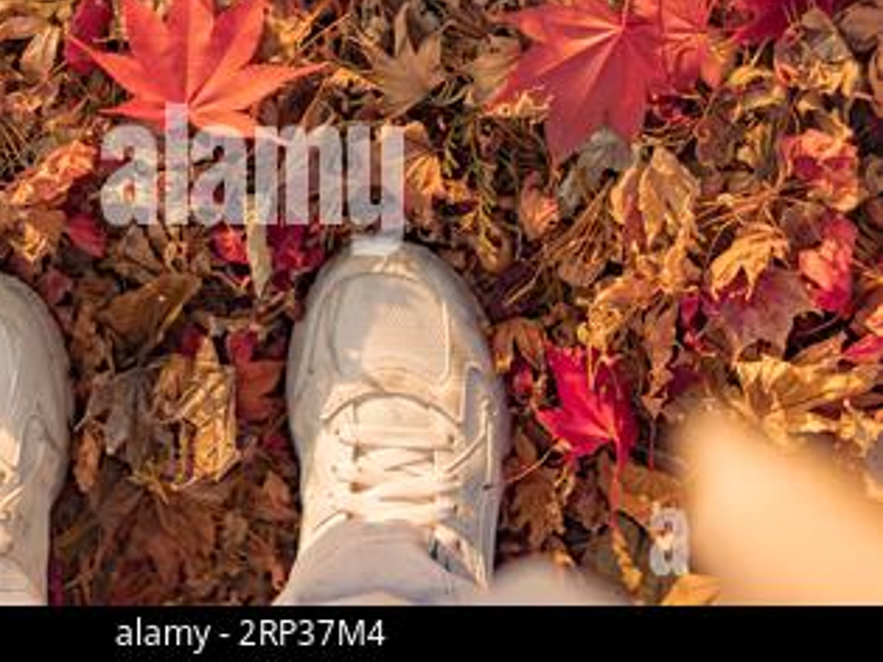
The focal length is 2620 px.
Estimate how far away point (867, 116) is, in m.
1.361
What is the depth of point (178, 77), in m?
1.314
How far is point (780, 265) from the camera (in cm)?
135.4
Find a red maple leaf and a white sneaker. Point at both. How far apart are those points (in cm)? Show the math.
Red maple leaf: at (194, 57), depth ≈ 131.4 cm
White sneaker: at (399, 405), depth ≈ 137.4 cm
Gap across the image ≈ 20.8 cm
Depth gap = 137.4 − 131.4 = 6.0 cm
Straight-line distance = √(gap across the image² + depth gap²) = √(20.8² + 6.0²) = 21.6 cm
